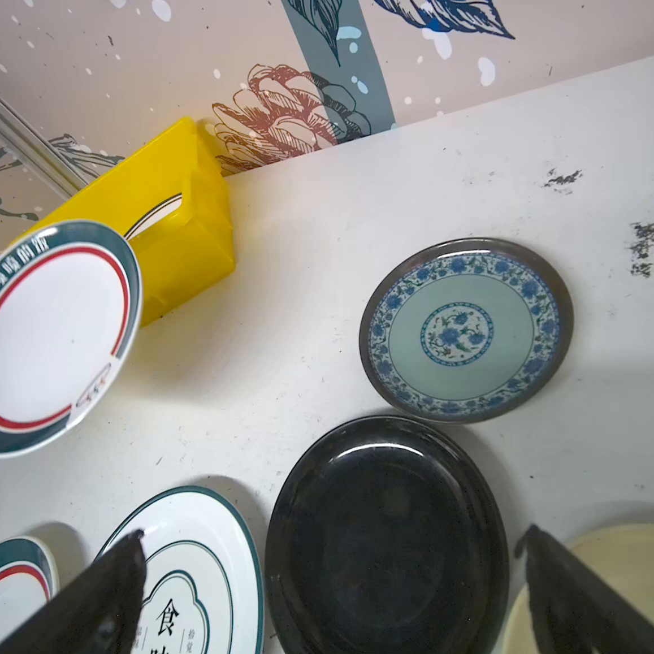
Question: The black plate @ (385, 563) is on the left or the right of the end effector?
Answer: right

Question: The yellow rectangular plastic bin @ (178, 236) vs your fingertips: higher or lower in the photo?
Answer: higher

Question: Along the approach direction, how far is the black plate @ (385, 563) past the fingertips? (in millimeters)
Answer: 88

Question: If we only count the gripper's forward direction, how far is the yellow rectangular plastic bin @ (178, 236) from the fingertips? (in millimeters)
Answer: 348

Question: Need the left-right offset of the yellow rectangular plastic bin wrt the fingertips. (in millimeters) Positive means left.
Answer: 174

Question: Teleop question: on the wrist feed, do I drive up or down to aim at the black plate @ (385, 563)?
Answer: down

